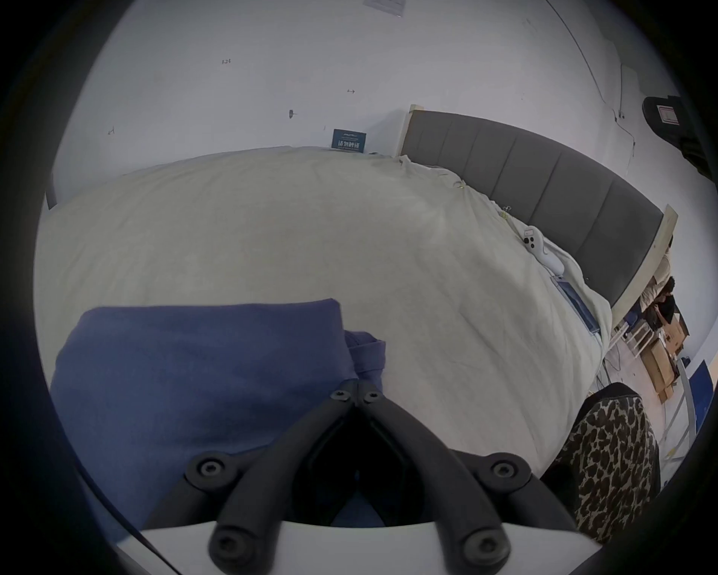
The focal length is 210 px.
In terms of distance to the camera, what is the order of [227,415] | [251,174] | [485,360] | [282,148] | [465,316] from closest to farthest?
[227,415]
[485,360]
[465,316]
[251,174]
[282,148]

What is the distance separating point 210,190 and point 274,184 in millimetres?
127

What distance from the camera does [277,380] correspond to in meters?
0.120

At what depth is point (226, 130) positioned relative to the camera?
675 mm

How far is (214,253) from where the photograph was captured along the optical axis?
0.641 ft

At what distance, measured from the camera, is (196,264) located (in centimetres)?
17.9

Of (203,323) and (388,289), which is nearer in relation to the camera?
(203,323)

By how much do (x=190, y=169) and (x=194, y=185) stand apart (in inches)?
8.73

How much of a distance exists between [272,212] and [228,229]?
0.236 feet

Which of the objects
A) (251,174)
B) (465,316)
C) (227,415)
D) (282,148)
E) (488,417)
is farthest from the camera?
(282,148)

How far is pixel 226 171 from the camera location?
1.340 feet

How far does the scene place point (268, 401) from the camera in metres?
0.112

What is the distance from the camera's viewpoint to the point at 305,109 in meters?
0.755

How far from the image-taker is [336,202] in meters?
0.339

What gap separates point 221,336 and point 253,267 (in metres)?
0.085

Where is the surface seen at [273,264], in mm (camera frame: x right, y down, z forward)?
(-86, -24, 203)

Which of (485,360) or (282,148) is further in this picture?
(282,148)

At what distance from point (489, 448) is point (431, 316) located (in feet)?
0.427

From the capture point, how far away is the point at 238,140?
2.395 feet

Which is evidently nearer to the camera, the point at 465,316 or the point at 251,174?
the point at 465,316

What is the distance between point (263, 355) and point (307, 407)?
44mm

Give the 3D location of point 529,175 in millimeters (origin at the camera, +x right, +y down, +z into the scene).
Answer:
(480, -315, 419)

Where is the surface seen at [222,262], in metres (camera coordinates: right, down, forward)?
(-0.139, -0.026, 0.189)
